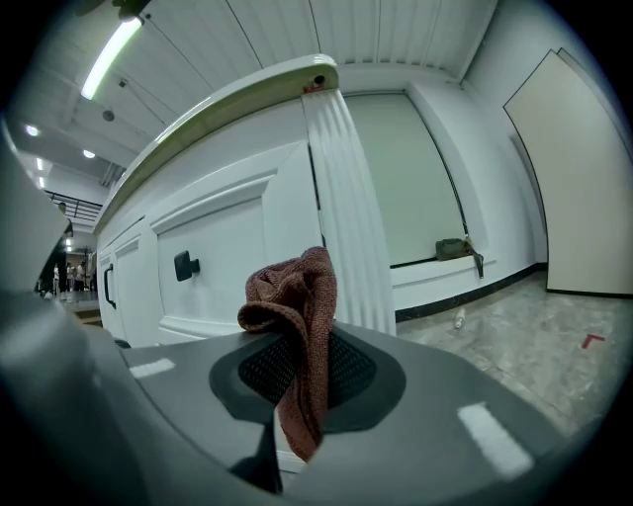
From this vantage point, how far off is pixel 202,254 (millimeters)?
147 mm
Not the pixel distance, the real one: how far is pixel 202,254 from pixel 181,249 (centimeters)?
4.4 cm
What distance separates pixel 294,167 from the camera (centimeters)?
12.8 cm
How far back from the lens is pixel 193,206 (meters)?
0.146 m
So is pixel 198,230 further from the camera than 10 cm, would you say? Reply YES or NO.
YES
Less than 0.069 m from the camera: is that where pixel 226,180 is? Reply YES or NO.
NO
